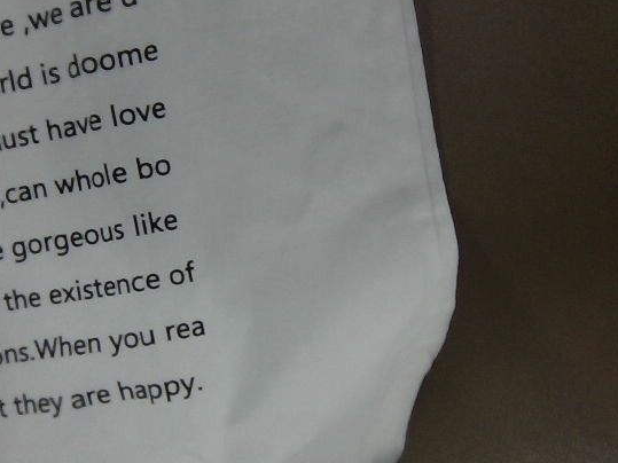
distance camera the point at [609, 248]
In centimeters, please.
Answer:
~20.2 cm
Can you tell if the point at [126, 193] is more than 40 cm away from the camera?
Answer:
no
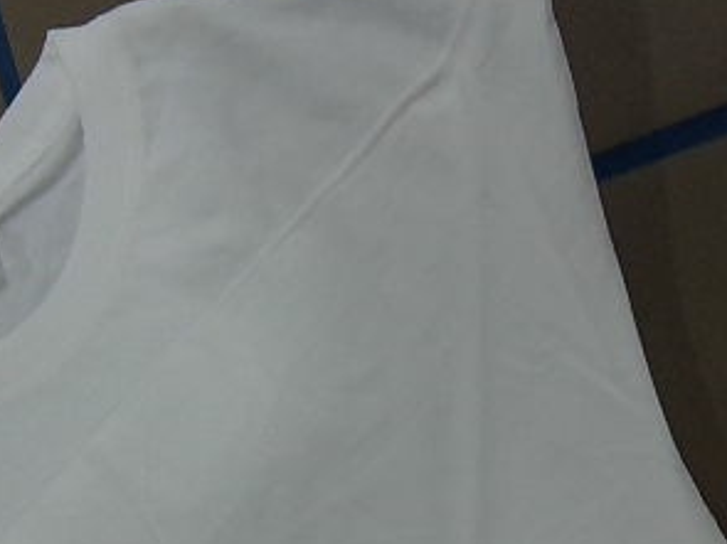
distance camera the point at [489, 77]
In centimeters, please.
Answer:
~40.3 cm
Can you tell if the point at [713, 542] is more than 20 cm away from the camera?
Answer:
yes
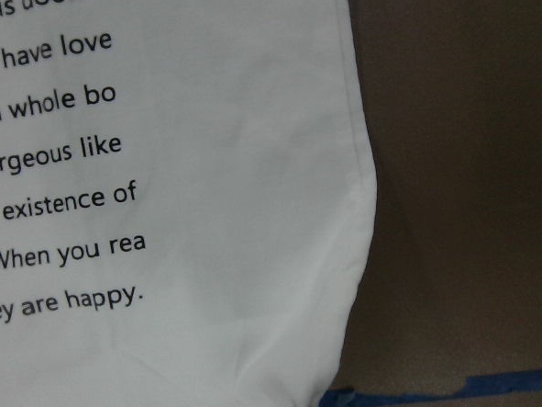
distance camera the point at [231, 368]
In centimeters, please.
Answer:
~19.5 cm
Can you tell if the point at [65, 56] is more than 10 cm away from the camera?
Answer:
yes
